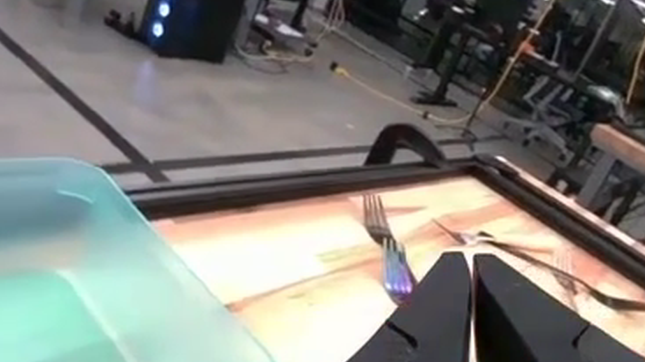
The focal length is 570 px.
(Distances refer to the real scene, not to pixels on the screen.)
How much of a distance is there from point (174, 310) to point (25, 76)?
260.8 centimetres

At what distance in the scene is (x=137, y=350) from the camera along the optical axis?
1.046ft

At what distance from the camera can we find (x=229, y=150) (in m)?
2.672

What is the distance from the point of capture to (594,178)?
1.949 m

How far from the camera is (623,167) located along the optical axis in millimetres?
2044

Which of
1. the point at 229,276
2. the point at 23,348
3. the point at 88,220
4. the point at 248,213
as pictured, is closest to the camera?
the point at 23,348

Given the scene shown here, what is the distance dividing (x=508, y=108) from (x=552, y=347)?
5.131 meters

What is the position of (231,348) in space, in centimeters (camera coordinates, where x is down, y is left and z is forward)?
(7.7, 4.1, 27.2)

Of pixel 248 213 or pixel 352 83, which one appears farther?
pixel 352 83

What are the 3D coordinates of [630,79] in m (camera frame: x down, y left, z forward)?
(-0.819, -2.476, 4.247)

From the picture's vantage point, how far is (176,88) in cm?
308.0

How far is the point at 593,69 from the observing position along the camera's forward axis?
4429mm

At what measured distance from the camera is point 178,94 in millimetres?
3019

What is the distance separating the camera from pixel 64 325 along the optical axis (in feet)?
1.060

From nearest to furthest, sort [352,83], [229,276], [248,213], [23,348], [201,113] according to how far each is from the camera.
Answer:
[23,348] → [229,276] → [248,213] → [201,113] → [352,83]

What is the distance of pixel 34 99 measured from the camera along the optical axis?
8.010 ft

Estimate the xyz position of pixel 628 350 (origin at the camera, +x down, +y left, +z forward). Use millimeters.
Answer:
(20, -36, 62)

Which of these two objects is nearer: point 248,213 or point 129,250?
point 129,250

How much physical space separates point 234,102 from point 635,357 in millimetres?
3216

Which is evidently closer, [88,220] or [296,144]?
[88,220]

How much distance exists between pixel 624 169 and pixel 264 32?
9.736ft

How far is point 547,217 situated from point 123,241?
1.982 feet
